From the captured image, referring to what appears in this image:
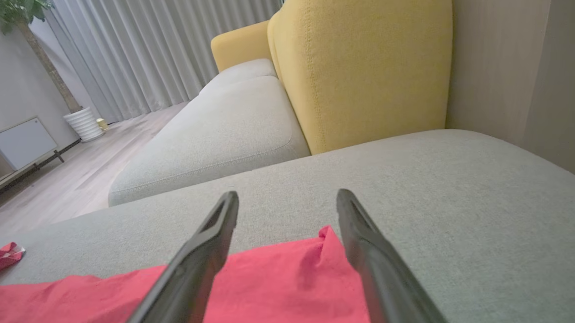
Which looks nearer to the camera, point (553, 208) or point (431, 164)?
point (553, 208)

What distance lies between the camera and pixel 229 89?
1274 millimetres

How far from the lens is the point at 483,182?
282mm

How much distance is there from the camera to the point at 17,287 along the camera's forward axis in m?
0.253

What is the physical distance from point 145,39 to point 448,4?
383.6cm

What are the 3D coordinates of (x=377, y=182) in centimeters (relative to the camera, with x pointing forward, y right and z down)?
(31.9, 11.8, 2.8)

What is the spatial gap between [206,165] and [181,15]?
11.371ft

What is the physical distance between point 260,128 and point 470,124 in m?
0.489

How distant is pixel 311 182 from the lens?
0.354 metres

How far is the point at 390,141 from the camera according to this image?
17.15 inches

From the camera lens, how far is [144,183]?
61.1cm

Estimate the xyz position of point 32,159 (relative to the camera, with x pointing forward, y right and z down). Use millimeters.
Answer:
(2087, -2298, -21)

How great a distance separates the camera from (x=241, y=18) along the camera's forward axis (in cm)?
333.4

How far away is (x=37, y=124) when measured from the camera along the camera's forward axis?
7.265 ft

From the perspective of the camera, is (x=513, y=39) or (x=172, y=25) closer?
(x=513, y=39)

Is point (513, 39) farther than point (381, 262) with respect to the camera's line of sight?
Yes

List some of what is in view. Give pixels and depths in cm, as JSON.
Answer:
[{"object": "red cloth", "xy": [273, 288], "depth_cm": 18.3}]

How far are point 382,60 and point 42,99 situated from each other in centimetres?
381.1
